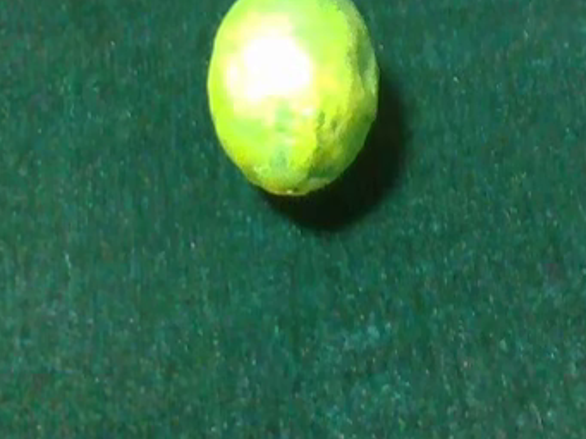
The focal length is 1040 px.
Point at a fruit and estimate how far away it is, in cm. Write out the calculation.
Pixel: (293, 85)
Endpoints: (207, 86), (378, 86)
Apparent size = 378 - 207 = 171 px
Actual size ≈ 6.2 cm
Distance from the camera = focal length × actual size / apparent size = 1040 × 6.2 / 171 = 37.7 cm
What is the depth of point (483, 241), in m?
0.394
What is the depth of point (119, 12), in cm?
45.2
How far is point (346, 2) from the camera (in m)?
0.385
